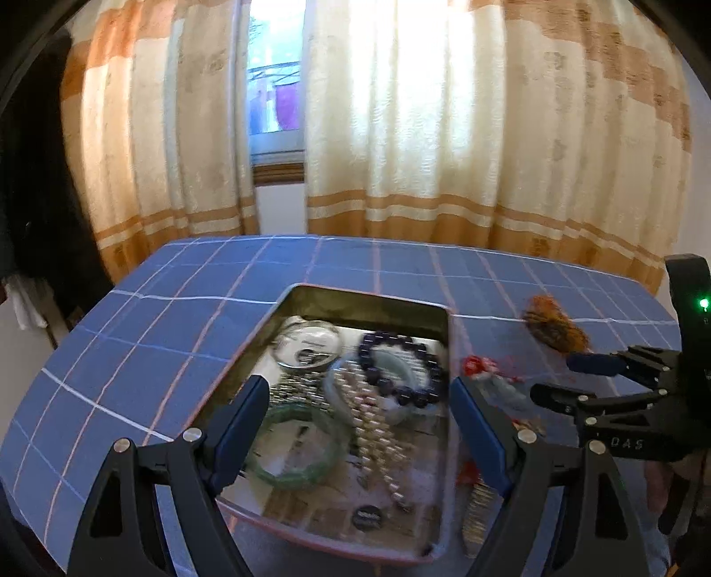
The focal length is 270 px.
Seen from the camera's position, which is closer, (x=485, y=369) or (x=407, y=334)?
(x=485, y=369)

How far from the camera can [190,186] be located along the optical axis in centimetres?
60.1

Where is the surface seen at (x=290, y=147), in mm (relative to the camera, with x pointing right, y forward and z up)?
(-220, 765, 519)

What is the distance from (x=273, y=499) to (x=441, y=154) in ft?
2.574

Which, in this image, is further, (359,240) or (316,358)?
(359,240)

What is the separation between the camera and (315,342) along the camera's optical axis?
252 millimetres

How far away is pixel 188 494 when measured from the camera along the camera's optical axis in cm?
4.5

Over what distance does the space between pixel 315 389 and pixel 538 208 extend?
2.857 feet

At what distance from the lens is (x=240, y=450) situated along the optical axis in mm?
77

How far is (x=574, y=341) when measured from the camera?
237 mm

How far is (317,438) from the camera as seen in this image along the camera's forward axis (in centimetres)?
17.4

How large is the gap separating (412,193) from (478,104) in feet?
1.145

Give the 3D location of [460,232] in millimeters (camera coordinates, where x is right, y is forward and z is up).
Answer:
(325, 806, 235)

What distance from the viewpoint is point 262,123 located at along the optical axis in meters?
1.095

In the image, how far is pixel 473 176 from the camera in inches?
27.34

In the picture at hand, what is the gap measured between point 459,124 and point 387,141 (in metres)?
0.237

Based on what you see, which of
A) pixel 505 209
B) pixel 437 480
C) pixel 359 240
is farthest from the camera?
pixel 505 209
